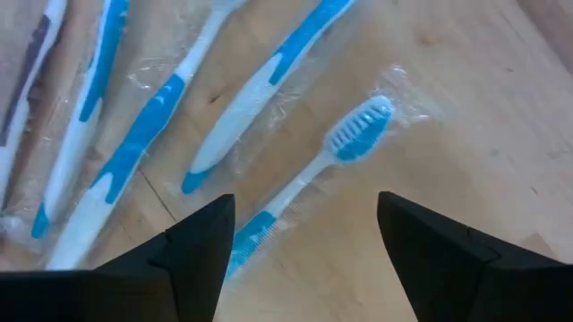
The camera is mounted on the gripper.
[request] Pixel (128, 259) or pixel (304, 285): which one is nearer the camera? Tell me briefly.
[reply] Pixel (128, 259).
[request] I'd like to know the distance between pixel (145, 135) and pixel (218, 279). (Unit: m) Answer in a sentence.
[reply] My estimate is 0.069 metres.
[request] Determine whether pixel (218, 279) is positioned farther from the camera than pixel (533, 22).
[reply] no
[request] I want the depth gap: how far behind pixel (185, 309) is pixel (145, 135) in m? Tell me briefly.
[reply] Roughly 0.057 metres.
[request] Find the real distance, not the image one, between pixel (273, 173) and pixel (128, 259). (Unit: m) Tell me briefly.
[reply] Around 0.070 metres.
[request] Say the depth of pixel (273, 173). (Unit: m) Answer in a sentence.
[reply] It's roughly 0.123 metres from the lens.
